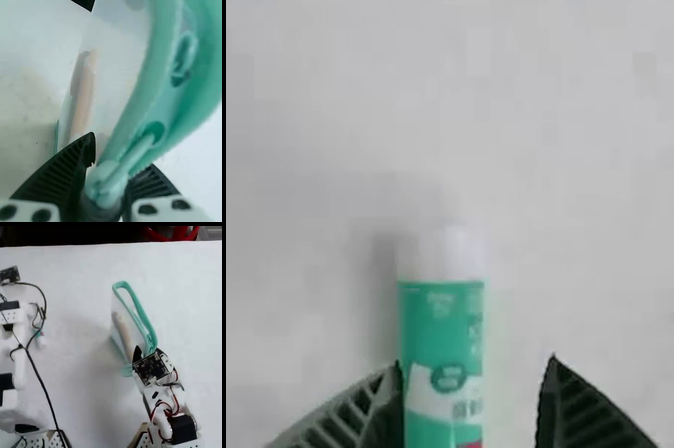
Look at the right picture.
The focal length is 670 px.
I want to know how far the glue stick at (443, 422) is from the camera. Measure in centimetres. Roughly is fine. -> 15 centimetres
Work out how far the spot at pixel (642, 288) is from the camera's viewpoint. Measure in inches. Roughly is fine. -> 7 inches
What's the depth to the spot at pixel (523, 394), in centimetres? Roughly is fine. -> 17 centimetres
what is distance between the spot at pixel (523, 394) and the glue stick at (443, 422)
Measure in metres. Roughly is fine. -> 0.03 metres
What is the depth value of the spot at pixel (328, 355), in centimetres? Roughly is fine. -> 17 centimetres
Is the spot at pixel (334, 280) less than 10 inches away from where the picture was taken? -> Yes
